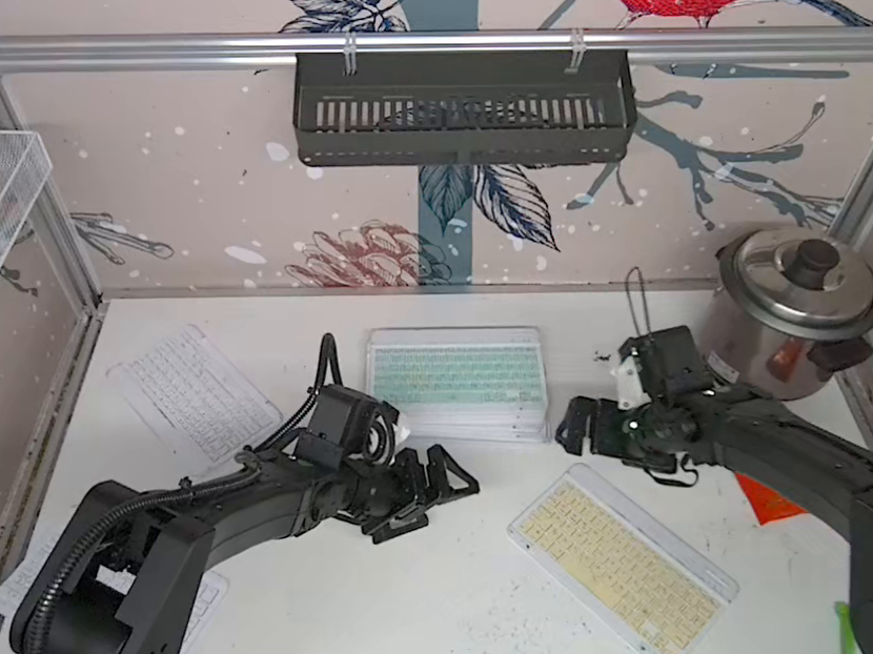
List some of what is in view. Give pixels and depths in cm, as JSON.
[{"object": "black hanging wire basket", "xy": [420, 118], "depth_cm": 106.7}, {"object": "steel rice cooker", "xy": [795, 288], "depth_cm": 96.6}]
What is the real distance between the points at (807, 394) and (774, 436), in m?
0.513
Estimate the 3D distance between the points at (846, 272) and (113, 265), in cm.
107.7
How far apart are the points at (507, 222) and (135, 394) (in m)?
0.618
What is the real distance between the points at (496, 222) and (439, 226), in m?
0.091
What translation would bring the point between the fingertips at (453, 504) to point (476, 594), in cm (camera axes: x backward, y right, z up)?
-0.6, 2.8, -10.9
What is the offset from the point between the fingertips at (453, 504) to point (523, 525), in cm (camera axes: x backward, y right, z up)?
-6.2, 9.1, -3.9
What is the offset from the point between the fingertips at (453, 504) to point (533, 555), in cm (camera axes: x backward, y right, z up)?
-3.8, 10.1, -7.1
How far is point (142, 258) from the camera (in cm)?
122.7
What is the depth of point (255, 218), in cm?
118.4
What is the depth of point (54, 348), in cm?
119.9
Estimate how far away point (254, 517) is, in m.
0.614
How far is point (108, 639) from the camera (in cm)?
47.7
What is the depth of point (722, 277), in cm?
101.2
